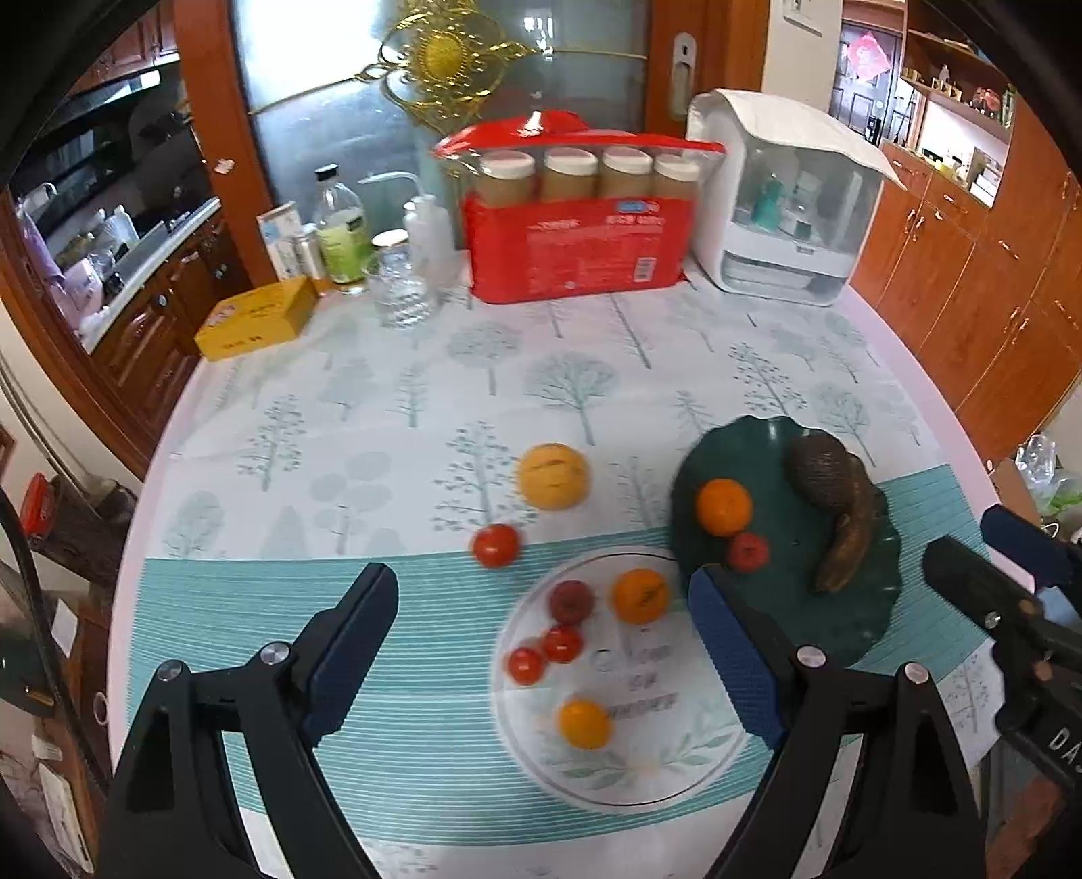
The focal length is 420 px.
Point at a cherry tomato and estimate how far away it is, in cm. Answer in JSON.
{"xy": [494, 548], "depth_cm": 29.3}
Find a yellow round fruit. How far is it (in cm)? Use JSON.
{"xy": [554, 474], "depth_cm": 30.1}
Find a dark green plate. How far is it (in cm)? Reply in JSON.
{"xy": [847, 621], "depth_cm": 24.9}
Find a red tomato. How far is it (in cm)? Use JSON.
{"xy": [527, 663], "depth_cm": 24.8}
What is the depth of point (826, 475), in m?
0.290
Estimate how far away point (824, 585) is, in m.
0.260
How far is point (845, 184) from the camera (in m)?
0.355
